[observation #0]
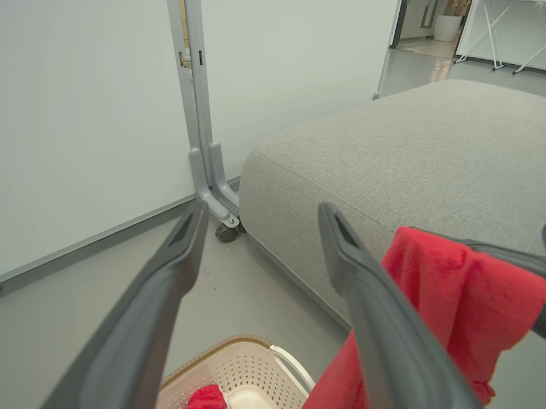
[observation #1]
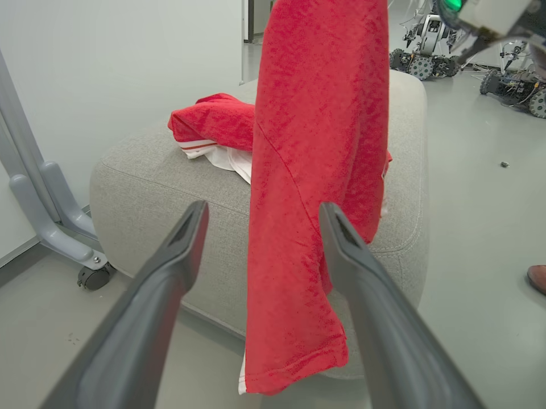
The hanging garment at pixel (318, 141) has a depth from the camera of 18.2 centimeters.
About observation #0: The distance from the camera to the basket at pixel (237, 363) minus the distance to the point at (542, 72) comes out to -218.7 centimeters.
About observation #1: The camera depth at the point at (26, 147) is 54.6 centimeters.
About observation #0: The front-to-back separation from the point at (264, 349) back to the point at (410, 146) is 10.8 centimeters.
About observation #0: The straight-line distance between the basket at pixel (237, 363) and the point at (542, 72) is 379.1 centimeters.
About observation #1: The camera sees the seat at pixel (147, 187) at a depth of 39.7 centimeters.
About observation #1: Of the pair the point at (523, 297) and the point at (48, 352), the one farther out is the point at (523, 297).
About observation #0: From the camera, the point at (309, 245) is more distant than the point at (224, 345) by 7.5 centimeters.
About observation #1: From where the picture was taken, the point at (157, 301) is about 6.6 centimeters away.
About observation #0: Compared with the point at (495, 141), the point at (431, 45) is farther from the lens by 321.1 centimeters.
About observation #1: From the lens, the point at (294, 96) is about 18.5 centimeters away.
